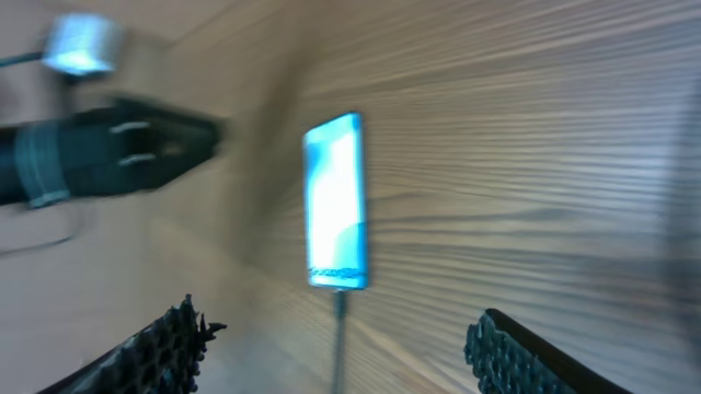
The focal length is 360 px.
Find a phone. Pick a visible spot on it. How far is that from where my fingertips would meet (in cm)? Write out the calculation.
Where the fingertips would meet: pixel (346, 325), depth ≈ 9.5 cm
Phone: pixel (334, 187), depth ≈ 33.1 cm
Forward = object depth - fingertip depth = 33.1 - 9.5 = 23.6 cm
Right of the fingertips ≈ -1.2 cm
Down from the fingertips ≈ -4.2 cm
Distance = sqrt(forward^2 + right^2 + down^2) = sqrt(23.6^2 + (-1.2)^2 + (-4.2)^2) = 24.0 cm
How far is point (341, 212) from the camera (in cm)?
32.2
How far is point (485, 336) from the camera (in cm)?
9.2
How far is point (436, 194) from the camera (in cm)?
25.9
